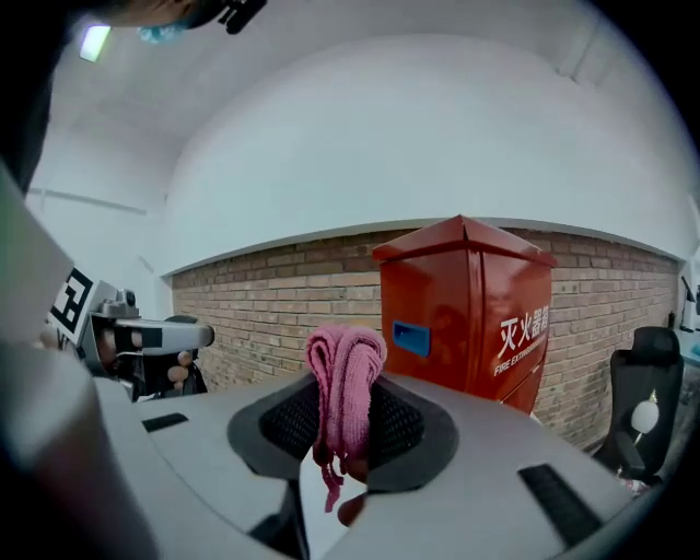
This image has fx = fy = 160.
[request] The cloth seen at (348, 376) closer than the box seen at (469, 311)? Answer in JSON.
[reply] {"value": true}
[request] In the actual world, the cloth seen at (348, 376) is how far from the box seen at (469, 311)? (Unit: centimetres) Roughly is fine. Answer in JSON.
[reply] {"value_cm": 13}
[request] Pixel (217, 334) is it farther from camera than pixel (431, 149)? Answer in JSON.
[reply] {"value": true}
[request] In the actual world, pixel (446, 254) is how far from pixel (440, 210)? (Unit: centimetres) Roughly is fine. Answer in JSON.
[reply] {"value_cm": 40}
